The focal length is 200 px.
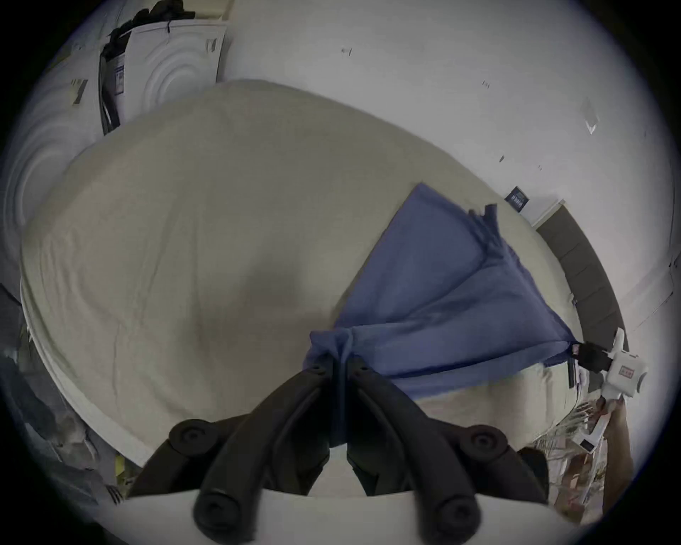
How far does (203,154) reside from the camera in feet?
0.73

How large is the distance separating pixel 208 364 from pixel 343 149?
16.27 inches

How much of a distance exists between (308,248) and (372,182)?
194 millimetres

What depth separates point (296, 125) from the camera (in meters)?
0.37

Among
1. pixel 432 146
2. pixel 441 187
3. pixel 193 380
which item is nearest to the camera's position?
pixel 193 380

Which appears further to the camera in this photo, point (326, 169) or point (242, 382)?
point (326, 169)

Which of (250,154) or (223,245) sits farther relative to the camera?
(250,154)

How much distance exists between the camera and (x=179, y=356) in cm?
11.1

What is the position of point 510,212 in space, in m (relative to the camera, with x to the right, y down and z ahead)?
(0.924, -0.333, 0.804)

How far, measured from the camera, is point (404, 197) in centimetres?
32.9

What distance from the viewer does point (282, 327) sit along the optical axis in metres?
0.15

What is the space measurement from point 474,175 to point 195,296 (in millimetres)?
1258

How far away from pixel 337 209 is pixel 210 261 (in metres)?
0.16

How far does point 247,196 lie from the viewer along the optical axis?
210 millimetres

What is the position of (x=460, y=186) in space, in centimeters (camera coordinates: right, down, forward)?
(38.8, -28.2, 54.0)

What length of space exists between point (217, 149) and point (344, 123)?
0.41 m

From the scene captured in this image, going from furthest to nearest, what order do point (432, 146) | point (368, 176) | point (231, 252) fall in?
point (432, 146)
point (368, 176)
point (231, 252)

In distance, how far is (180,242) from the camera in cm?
15.4

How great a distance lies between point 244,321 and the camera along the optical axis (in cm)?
14.5

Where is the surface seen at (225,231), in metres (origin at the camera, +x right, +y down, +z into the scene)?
(-0.115, -0.042, 0.178)

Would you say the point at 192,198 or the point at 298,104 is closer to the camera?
the point at 192,198

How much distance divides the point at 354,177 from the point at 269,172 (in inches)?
5.35

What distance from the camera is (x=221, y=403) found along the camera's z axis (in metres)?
0.11
